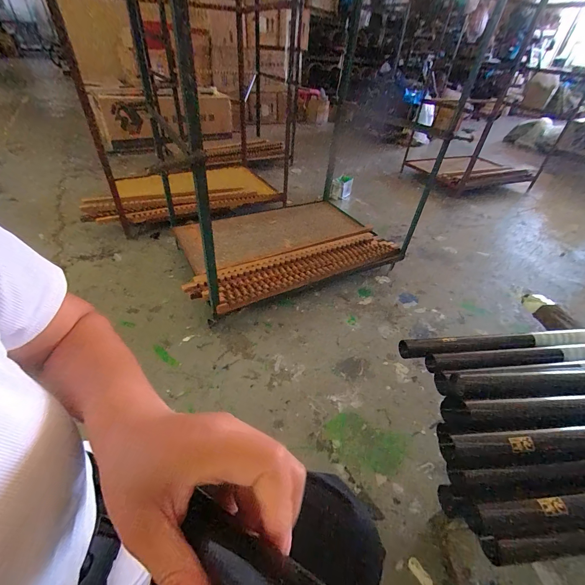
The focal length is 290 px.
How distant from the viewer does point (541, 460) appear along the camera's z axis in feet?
0.812

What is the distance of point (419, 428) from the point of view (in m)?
0.866

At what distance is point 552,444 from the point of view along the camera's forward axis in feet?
0.826

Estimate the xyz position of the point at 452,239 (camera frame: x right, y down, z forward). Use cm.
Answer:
(94.6, -31.5, 171.3)

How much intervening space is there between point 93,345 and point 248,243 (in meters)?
1.159

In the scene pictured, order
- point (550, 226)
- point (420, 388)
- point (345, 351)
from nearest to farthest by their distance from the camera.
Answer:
point (420, 388), point (345, 351), point (550, 226)

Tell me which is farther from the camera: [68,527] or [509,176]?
[509,176]

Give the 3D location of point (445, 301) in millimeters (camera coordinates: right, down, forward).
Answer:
(676, 42, 1281)

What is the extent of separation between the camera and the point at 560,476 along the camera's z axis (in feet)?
0.806

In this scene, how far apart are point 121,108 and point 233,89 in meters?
0.858

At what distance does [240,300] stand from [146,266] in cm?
61.1

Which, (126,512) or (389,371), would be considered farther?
(389,371)

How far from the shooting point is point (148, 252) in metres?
1.391

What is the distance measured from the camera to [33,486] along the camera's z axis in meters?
0.182

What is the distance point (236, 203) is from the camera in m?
1.659

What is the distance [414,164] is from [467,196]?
529 millimetres

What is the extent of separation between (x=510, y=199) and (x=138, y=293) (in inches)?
97.82

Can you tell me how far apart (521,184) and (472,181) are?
409 mm

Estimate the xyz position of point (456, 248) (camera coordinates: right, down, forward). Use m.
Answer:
(0.921, -0.248, 1.629)

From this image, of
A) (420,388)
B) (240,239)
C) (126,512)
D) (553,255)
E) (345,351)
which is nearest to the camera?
(126,512)

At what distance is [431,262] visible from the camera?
5.067 feet

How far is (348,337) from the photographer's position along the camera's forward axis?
111.5 centimetres

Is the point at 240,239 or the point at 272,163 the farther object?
the point at 272,163
